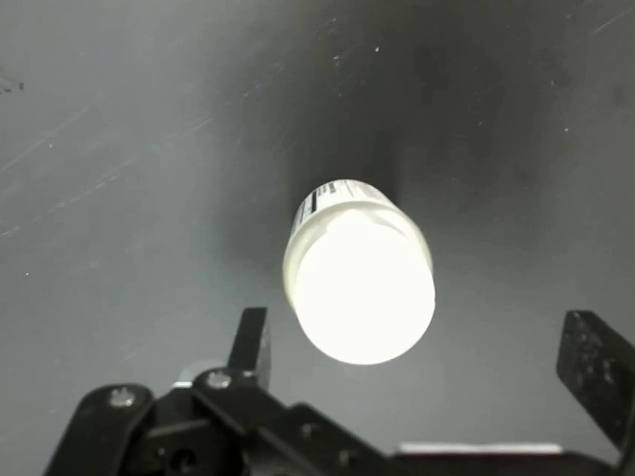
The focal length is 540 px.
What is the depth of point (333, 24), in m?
0.236
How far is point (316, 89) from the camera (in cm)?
24.3
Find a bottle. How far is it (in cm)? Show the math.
Pixel: (362, 292)
Opposite edges: (283, 279), (432, 264)
Size in the image = sqrt((432 - 283)**2 + (279 - 264)**2) = 150 px
Actual size ~ 4.7 cm
Distance = focal length * actual size / size in the image = 540 * 4.7 / 150 = 16.9 cm
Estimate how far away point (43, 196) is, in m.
0.255
